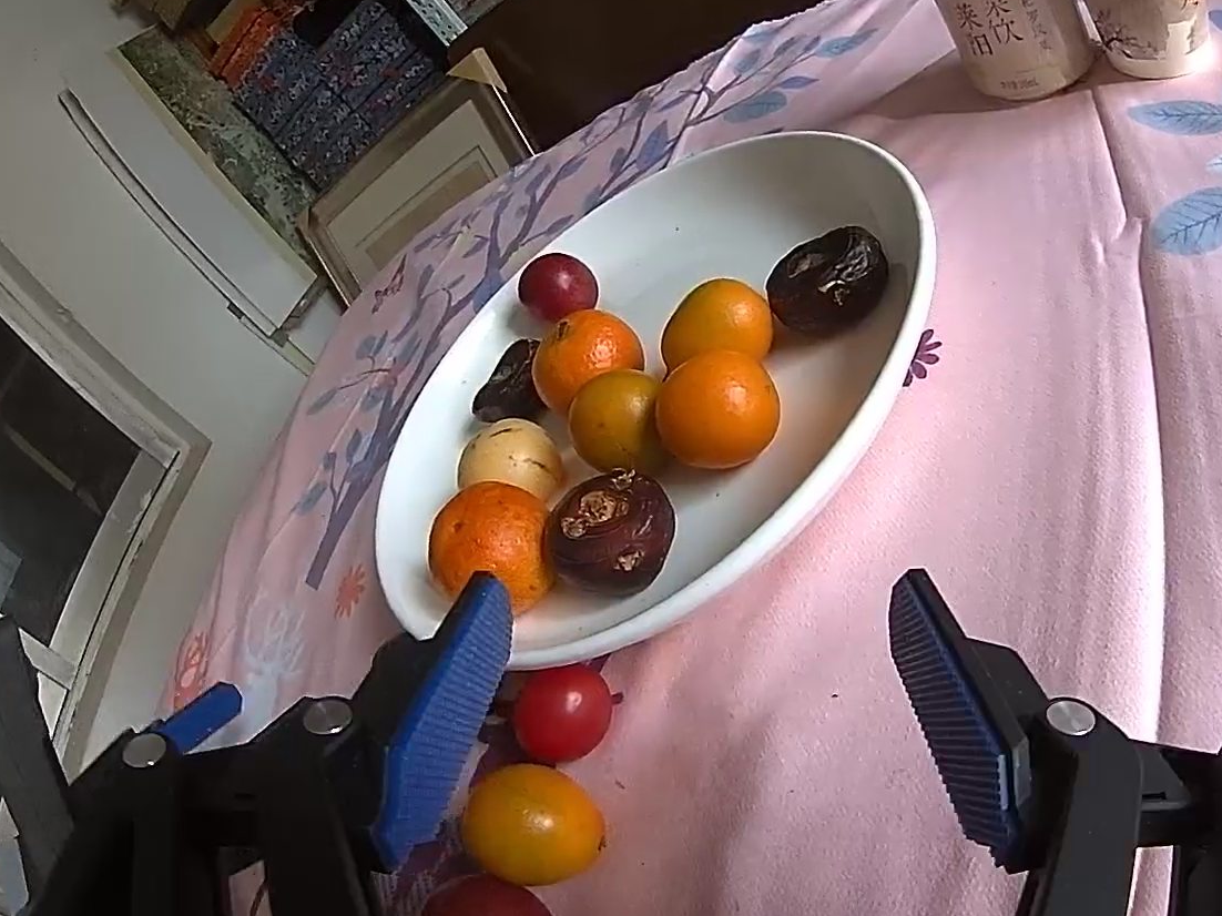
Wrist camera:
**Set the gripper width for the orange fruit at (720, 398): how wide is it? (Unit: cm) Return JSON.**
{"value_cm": 3.7}

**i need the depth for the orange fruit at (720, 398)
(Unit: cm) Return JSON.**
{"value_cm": 19.8}

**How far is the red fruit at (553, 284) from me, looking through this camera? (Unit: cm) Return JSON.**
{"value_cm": 31.9}

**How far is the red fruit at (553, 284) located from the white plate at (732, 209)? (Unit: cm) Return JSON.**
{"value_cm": 9.2}

